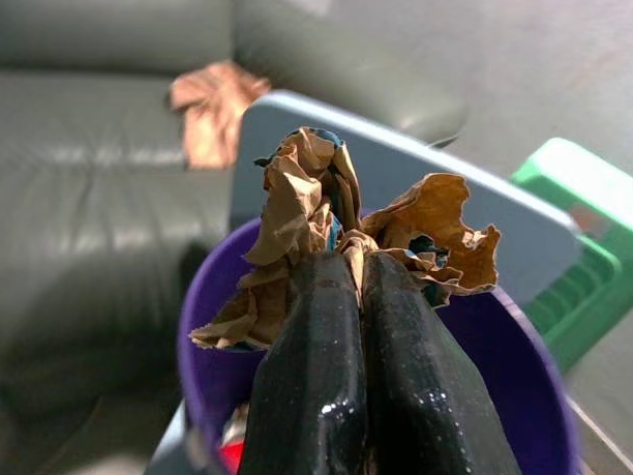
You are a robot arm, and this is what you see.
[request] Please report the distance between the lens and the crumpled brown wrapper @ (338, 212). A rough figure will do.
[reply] ~0.13 meters
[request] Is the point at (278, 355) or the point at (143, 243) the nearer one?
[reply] the point at (278, 355)
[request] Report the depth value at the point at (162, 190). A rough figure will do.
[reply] ~0.55 meters
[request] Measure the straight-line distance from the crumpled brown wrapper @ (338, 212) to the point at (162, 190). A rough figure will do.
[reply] ~0.47 meters
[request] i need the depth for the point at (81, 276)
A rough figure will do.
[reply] ~0.44 meters
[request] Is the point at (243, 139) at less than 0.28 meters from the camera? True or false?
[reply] false
